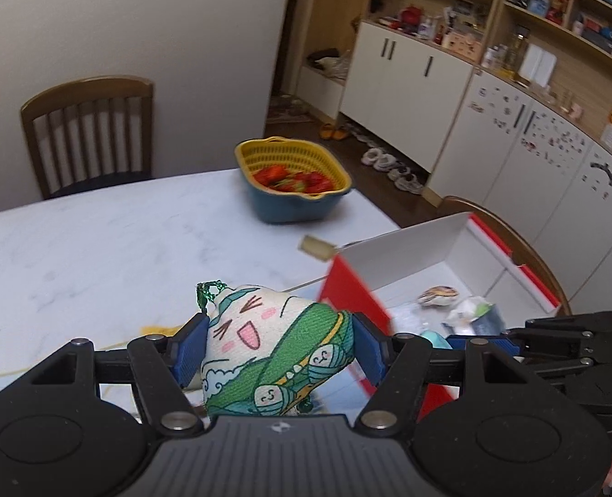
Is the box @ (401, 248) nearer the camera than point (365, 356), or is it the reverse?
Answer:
point (365, 356)
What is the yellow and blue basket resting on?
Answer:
The white table
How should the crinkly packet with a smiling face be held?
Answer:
Gently, without crushing it
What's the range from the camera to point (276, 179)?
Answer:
549 millimetres
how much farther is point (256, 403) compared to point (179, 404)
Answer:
63 millimetres
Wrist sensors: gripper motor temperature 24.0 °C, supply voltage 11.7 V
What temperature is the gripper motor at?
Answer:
The gripper motor is at 24.0 °C.
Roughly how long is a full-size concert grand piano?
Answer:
About 2.7 metres
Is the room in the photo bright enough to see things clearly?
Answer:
Yes, it's well lit
